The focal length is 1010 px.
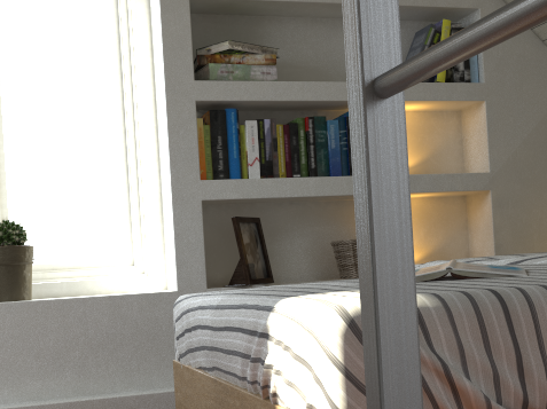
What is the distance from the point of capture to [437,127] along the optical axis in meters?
3.74

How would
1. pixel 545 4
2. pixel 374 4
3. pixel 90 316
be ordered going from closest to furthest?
1. pixel 545 4
2. pixel 374 4
3. pixel 90 316

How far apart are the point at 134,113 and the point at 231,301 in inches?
61.2

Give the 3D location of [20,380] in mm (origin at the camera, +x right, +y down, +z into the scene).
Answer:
(-756, 533, 3118)

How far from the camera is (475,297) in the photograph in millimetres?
1502

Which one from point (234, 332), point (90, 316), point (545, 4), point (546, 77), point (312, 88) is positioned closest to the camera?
point (545, 4)

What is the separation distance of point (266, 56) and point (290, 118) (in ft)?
0.95

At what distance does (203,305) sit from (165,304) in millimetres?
881

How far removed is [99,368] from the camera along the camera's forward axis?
3.18 meters

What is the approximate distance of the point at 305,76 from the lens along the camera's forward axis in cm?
363

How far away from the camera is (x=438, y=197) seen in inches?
147

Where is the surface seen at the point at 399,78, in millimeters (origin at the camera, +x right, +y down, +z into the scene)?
(83, -83, 665)

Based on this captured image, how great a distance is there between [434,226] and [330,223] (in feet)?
1.32

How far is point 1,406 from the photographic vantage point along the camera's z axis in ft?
10.1

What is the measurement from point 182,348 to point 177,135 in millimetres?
890

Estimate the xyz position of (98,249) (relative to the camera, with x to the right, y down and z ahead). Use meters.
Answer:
(-0.60, 0.16, 3.56)

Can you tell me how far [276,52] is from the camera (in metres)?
3.47

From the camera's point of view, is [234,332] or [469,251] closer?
[234,332]

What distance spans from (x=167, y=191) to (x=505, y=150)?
121cm

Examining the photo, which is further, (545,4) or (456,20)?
(456,20)

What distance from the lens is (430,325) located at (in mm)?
1459

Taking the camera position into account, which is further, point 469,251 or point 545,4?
point 469,251

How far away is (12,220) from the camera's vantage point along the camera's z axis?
3.50 m
